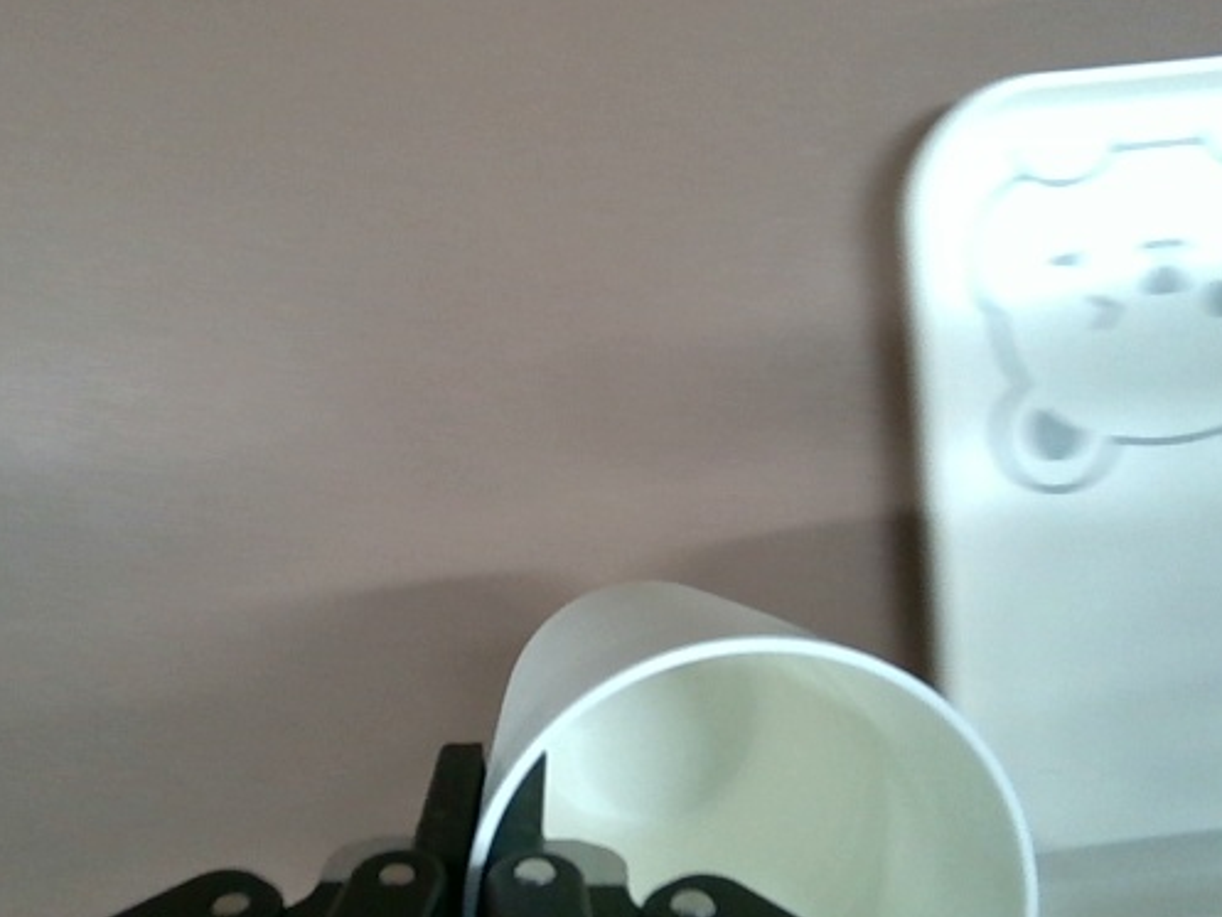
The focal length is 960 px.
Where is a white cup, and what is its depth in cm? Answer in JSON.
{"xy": [719, 741], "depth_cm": 20.4}
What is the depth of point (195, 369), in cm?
24.2
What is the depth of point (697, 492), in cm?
24.8
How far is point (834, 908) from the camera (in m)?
0.167
